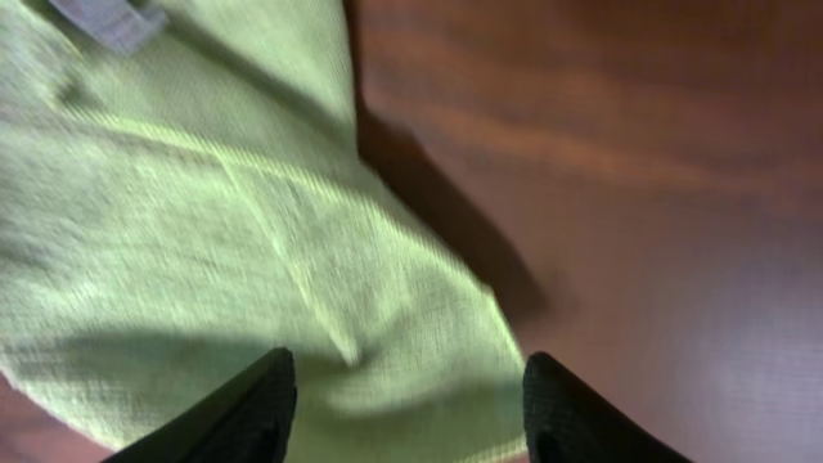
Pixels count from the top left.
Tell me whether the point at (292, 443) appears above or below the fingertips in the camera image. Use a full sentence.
The point at (292, 443) appears below the fingertips in the camera image.

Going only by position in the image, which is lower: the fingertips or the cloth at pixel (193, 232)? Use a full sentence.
The fingertips are lower in the image.

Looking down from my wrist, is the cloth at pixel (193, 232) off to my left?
Yes

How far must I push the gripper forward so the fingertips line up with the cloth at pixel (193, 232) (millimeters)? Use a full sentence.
Moving straight along its axis, the tool tip reaches the level of the cloth at pixel (193, 232) after 114 mm.

